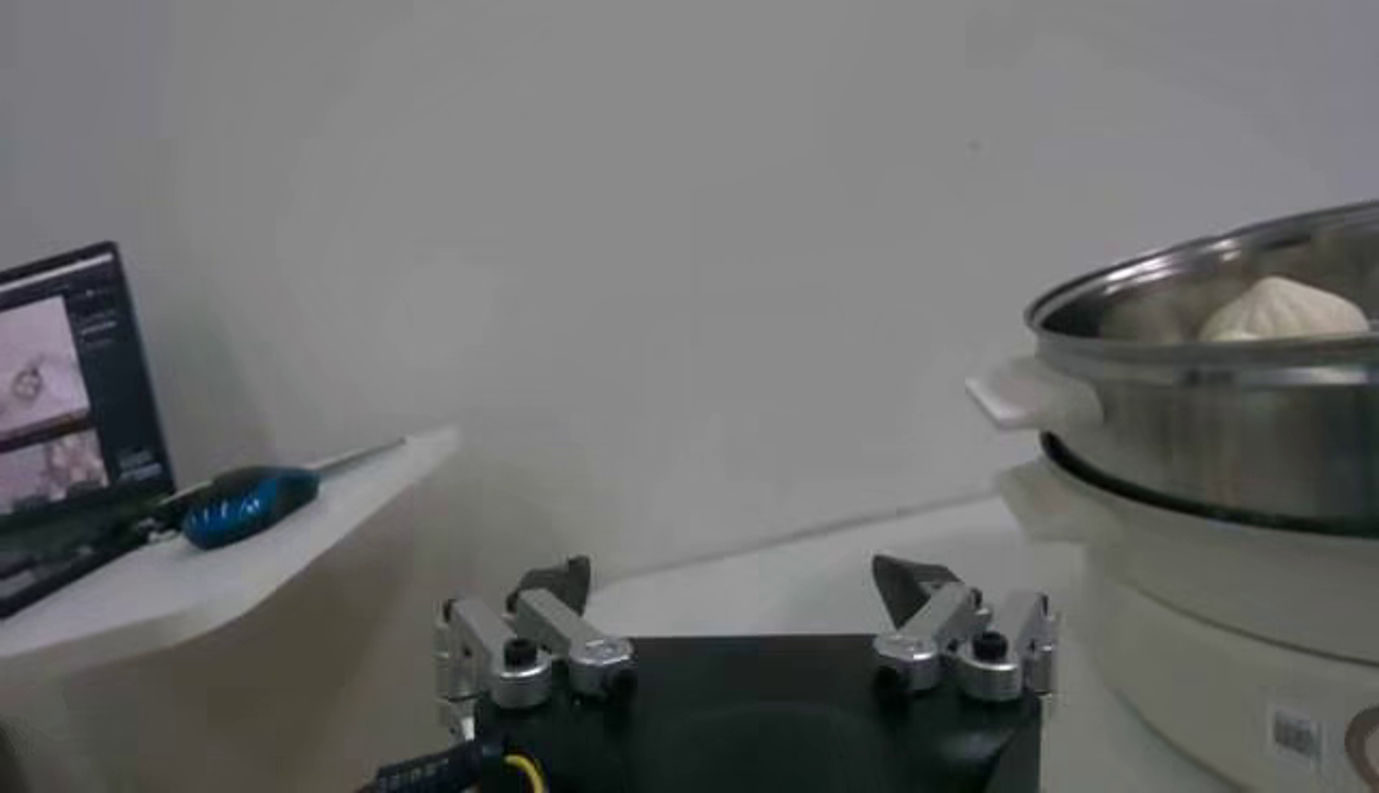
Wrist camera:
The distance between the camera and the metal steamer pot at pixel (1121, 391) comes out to 302 millimetres.
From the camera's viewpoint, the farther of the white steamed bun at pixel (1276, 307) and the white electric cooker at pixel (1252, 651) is the white steamed bun.
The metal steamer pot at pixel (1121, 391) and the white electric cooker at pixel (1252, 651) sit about 118 millimetres from each other.
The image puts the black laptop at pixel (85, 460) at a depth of 684 millimetres.
